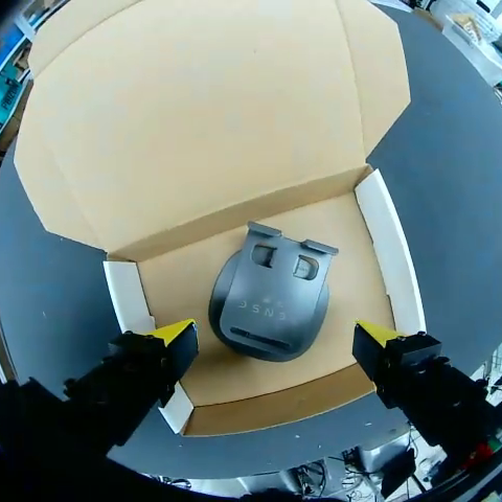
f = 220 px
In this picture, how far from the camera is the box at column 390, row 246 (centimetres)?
Approximately 13.3 centimetres.
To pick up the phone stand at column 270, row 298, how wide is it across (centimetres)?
Approximately 8.2 centimetres.
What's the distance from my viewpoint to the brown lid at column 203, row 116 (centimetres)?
Approximately 9.0 centimetres.
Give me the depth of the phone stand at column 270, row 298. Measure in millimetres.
Approximately 134 millimetres.
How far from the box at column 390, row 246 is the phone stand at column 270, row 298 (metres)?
Approximately 0.086 metres.
